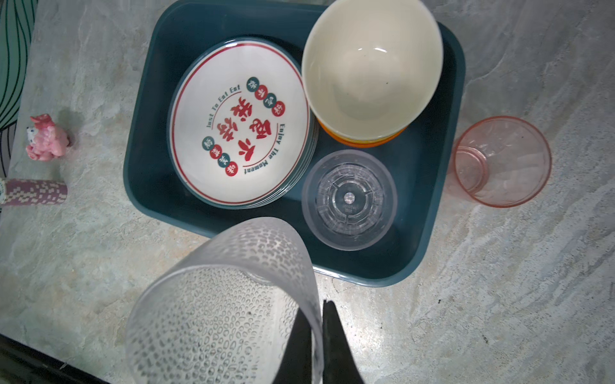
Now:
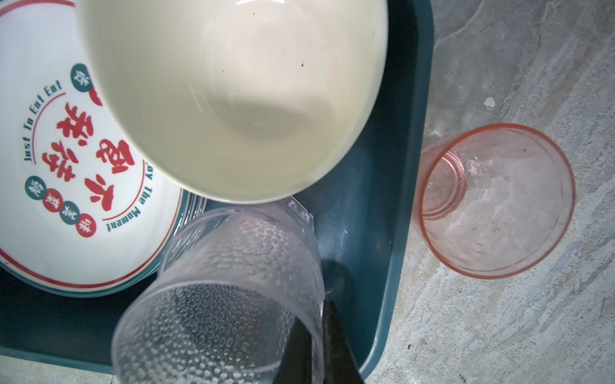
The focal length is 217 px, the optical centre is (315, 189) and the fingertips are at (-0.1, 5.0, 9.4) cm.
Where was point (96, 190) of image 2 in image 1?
[244, 148]
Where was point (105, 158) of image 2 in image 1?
[254, 129]
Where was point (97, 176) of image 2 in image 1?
[246, 139]
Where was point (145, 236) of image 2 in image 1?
[267, 178]
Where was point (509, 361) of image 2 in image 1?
[527, 329]
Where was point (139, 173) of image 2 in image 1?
[272, 140]
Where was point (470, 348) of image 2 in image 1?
[492, 310]
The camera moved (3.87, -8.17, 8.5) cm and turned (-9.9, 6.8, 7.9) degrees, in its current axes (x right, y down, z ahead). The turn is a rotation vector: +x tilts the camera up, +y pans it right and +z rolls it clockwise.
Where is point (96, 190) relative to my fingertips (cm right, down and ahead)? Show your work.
Same point in image 1: (244, 148)
Lens distortion: small
With the camera's turn undone = (244, 148) rotated by (9.9, -6.8, -7.9) degrees = (202, 118)
Shift in x = 202 − 96 = 106 px
Pixels from centre = 202 − 315 = -113 px
Depth = (focal length × move right − pixels from centre × move ahead) / shift = (217 × 3.87 − (-113) × 8.5) / 106 = (839.79 − (-960.5)) / 106 = 1800.29 / 106 = 17.0 cm
Right of the camera = (x − centre x) × depth / focal length = (96 − 315) × 17.0 / 217 = -17.2 cm
Down from the camera = (y − centre y) × depth / focal length = (190 − 189) × 17.0 / 217 = 0.1 cm
Offset = (right, down, depth) − fingertips = (-17.2, 0.1, 17.0) − (-0.1, 5.0, 9.4) = (-17.1, -4.9, 7.6) cm
Would the fingertips close on that exact spot? no
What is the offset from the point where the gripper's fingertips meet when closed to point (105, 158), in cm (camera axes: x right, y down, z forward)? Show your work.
Same point in image 1: (254, 129)
Lens distortion: small
With the camera's turn undone = (254, 129) rotated by (9.9, -6.8, -7.9) degrees = (209, 95)
Shift in x = 209 − 105 = 104 px
Pixels from centre = 209 − 315 = -106 px
Depth = (focal length × move right − pixels from centre × move ahead) / shift = (217 × 3.87 − (-106) × 8.5) / 104 = (839.79 − (-901)) / 104 = 1740.79 / 104 = 16.7 cm
Right of the camera ≈ -16.3 cm
Down from the camera ≈ -2.2 cm
Offset = (right, down, depth) − fingertips = (-16.3, -2.2, 16.7) − (-0.1, 5.0, 9.4) = (-16.2, -7.2, 7.3) cm
Would the fingertips close on that exact spot? no
